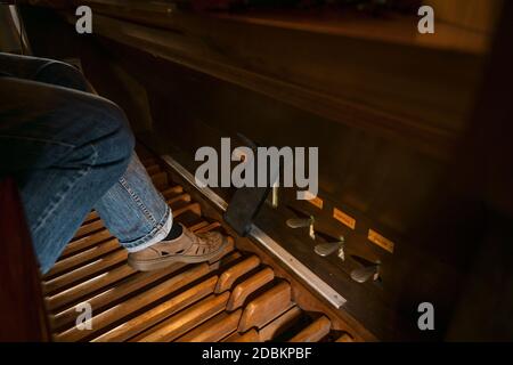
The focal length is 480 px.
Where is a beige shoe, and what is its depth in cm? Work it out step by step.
Location: (179, 251)
Edges: (128, 262), (227, 240)
Apparent size = √((227 - 128)² + (262 - 240)²) = 101 px
Physical size ≈ 27.7 cm
Distance = focal length · physical size / apparent size = 480 · 27.7 / 101 = 131.6 cm
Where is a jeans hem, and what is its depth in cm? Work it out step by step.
Location: (152, 235)
Edges: (128, 251), (172, 219)
Apparent size = √((172 - 128)² + (251 - 219)²) = 54 px
Physical size ≈ 13.8 cm
Distance = focal length · physical size / apparent size = 480 · 13.8 / 54 = 122.7 cm
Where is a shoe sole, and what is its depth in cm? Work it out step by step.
Location: (174, 260)
Edges: (131, 267), (227, 244)
Apparent size = √((227 - 131)² + (267 - 244)²) = 99 px
Physical size ≈ 26.5 cm
Distance = focal length · physical size / apparent size = 480 · 26.5 / 99 = 128.5 cm
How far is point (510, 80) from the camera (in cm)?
55.3
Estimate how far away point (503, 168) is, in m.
0.575
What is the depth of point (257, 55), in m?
0.760
